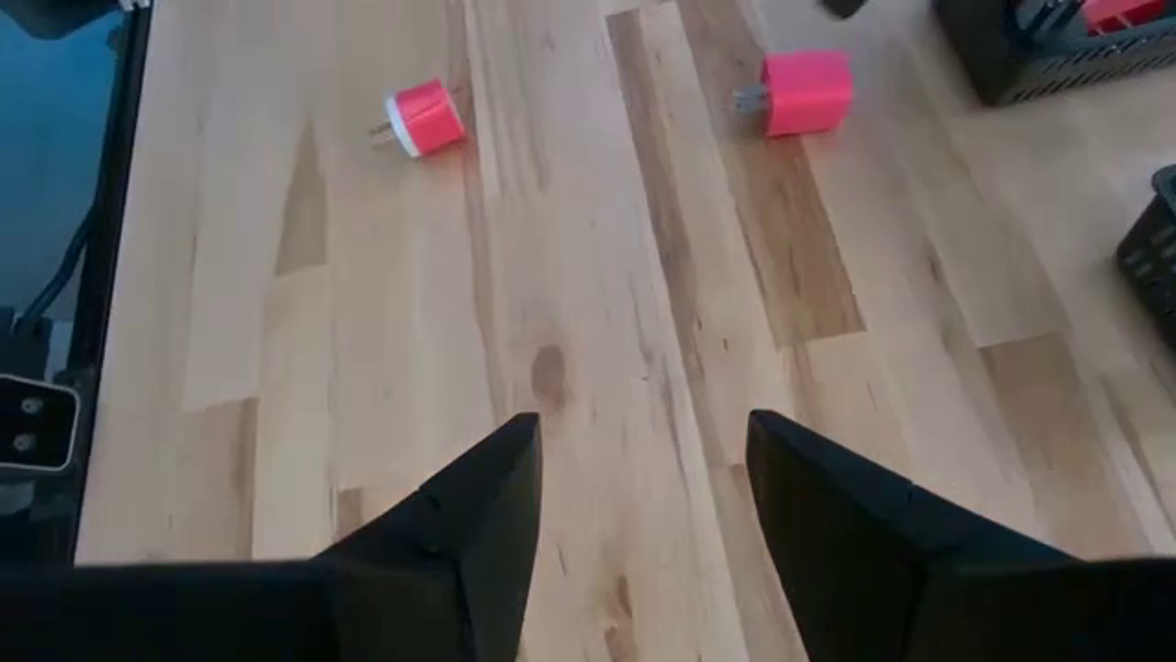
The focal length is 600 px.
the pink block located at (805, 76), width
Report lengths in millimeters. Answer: In reality, the pink block located at (805, 76) is 40 millimeters wide.
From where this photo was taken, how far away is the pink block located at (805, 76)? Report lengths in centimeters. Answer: The camera sees the pink block located at (805, 76) at a depth of 29.5 centimeters.
